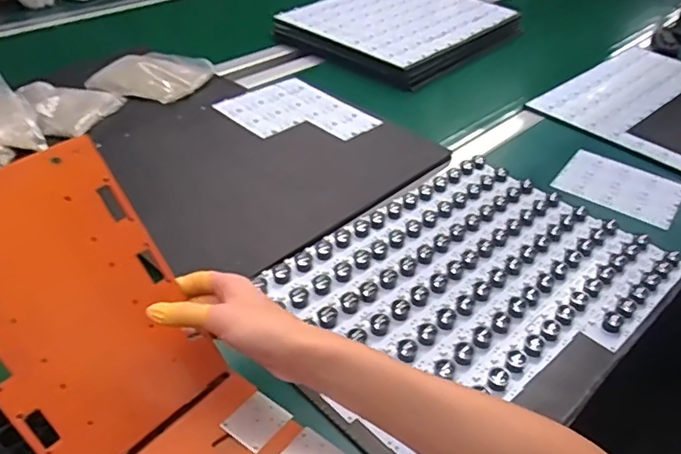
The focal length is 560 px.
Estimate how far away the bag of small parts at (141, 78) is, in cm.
100.6
